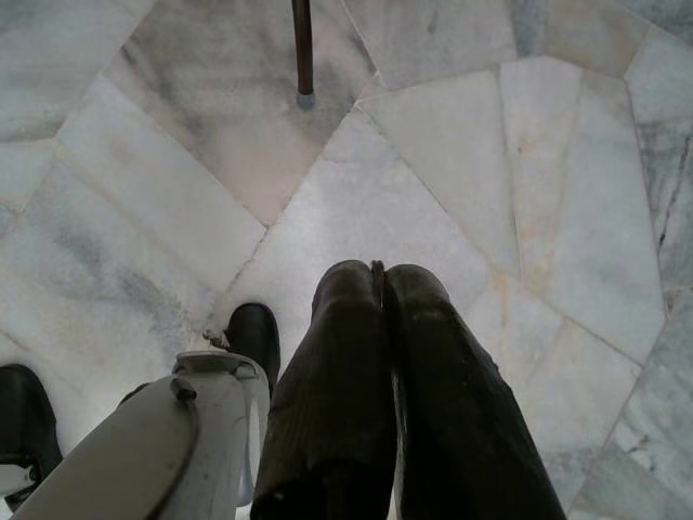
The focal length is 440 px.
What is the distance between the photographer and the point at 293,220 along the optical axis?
2.111 feet

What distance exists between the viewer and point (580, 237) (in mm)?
708

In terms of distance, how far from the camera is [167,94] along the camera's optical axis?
0.626 meters

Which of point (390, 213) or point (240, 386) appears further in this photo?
point (390, 213)

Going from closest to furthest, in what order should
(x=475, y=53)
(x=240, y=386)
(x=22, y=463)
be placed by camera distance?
(x=240, y=386)
(x=22, y=463)
(x=475, y=53)

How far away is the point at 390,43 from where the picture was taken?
0.665 meters

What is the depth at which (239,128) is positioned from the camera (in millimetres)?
637

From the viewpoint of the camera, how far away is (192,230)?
62.6 centimetres

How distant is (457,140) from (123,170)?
0.496m

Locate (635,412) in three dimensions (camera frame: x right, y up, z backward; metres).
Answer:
(0.484, -0.260, -0.709)

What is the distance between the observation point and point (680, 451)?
0.717 metres

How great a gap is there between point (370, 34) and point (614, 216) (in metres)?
0.495

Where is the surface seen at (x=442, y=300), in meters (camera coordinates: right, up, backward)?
(0.018, -0.008, -0.077)

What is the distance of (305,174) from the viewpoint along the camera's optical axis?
64.7 centimetres

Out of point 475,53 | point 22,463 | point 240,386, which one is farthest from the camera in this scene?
point 475,53

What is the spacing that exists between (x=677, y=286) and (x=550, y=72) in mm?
418

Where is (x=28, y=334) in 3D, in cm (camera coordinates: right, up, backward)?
(-42.8, -10.9, -59.6)

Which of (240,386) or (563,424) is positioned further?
(563,424)

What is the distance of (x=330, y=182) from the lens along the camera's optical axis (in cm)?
65.1

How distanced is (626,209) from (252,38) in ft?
2.166

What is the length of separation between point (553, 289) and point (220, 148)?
0.563 metres

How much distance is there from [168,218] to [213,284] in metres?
0.114

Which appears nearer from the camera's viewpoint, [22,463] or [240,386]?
[240,386]
